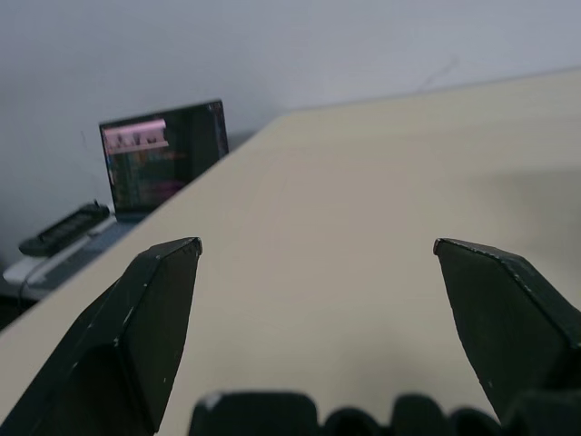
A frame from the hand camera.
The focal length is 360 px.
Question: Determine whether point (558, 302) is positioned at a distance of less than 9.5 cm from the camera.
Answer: Yes

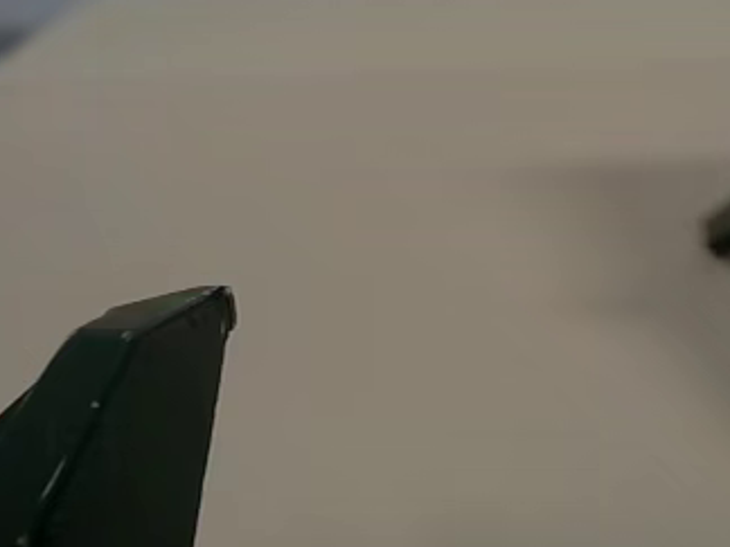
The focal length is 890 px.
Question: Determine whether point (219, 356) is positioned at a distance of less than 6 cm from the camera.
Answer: No

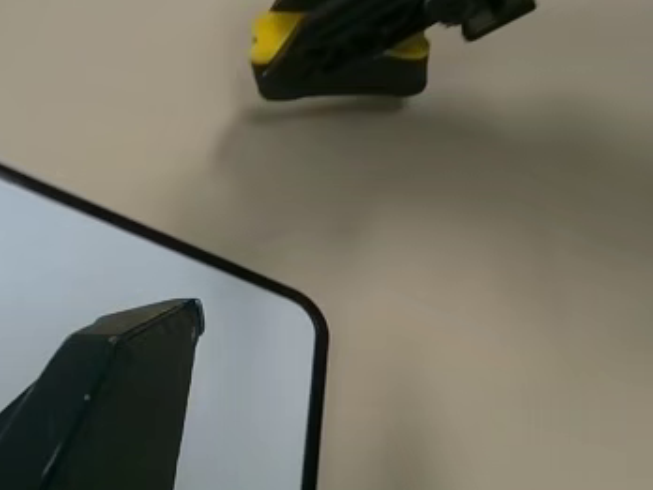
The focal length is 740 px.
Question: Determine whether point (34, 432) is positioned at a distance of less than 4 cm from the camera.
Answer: No

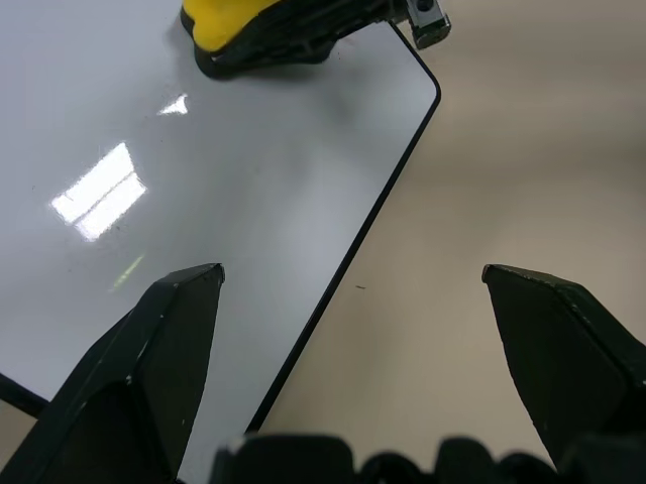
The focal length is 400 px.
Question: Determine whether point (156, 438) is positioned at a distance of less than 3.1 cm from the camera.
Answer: No

